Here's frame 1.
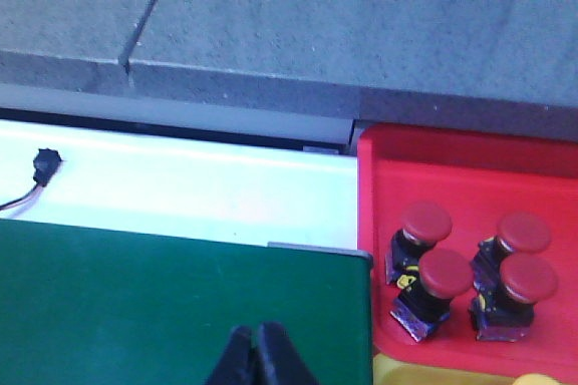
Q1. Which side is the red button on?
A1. right

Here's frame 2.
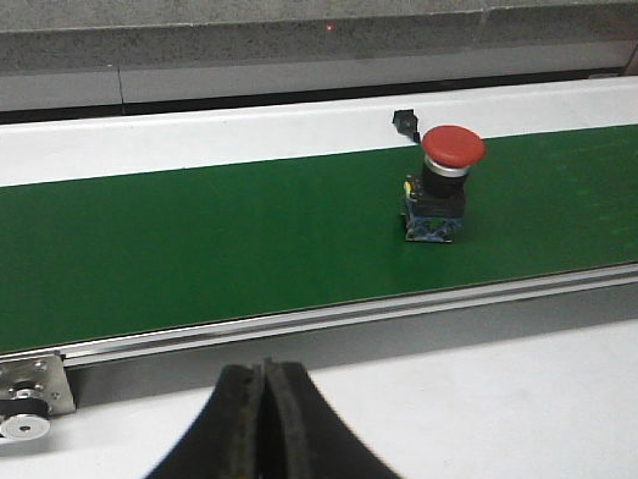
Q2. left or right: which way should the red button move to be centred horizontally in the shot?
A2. left

